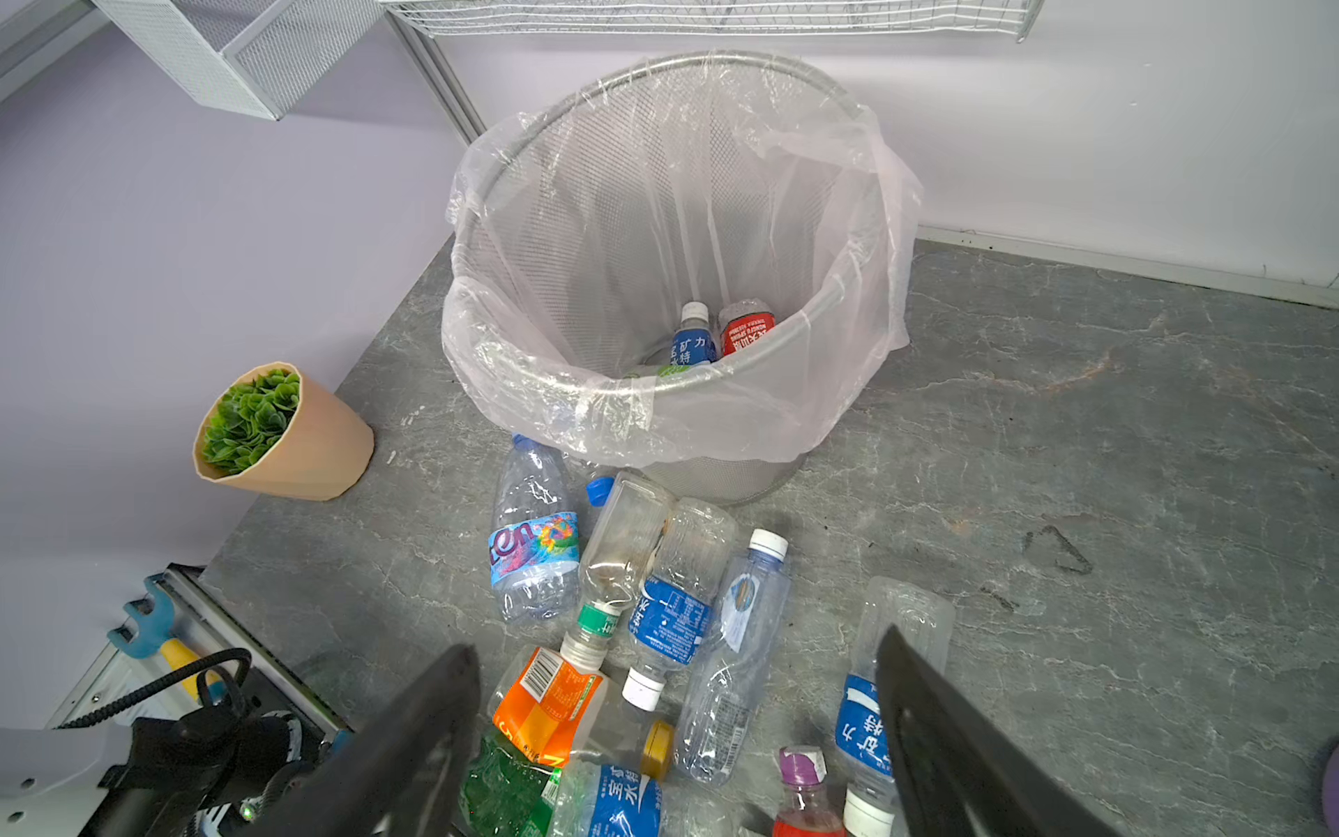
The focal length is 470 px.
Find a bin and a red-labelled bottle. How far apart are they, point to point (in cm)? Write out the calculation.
Bin: at (713, 181), depth ~ 39.7 cm
Red-labelled bottle: at (811, 809), depth ~ 33.2 cm
Gap across the image ~ 44.9 cm
Depth gap = 39.7 - 33.2 = 6.5 cm
Distance = sqrt(gap across the image**2 + depth gap**2) = sqrt(44.9**2 + 6.5**2) = 45.4 cm
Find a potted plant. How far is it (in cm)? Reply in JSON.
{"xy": [281, 440], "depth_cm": 49.3}
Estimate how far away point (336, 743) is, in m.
0.459
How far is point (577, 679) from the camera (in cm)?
41.1
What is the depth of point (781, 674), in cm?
40.7
